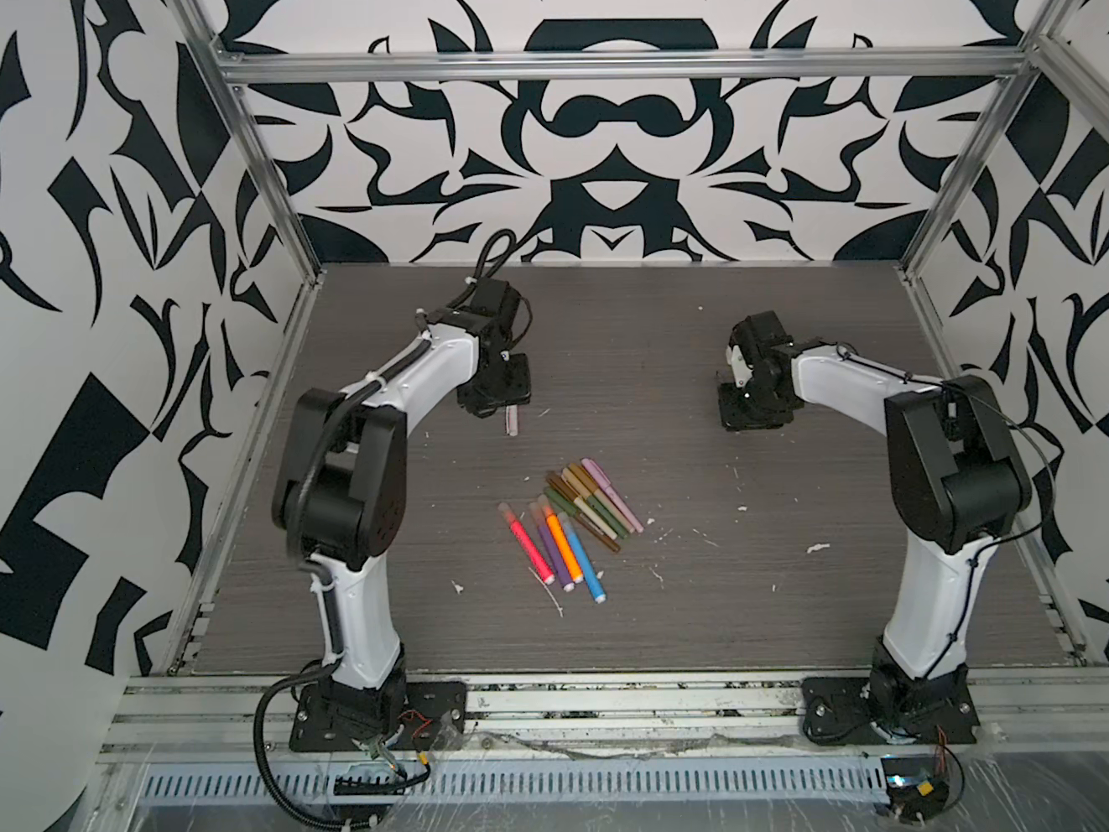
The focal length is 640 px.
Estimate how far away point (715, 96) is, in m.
1.019
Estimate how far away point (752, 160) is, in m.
1.107
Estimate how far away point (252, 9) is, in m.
0.899
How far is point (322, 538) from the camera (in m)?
0.534
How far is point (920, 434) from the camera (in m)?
0.536
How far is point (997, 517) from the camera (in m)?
0.538
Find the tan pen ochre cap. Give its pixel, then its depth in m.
(572, 465), 0.955 m
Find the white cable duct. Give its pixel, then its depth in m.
(596, 777), 0.713 m
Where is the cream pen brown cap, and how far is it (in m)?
(553, 478), 0.943 m
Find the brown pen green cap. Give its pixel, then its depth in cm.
(565, 507), 91.5 cm
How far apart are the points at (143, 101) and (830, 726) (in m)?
1.139
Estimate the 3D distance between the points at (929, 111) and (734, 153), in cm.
31.3
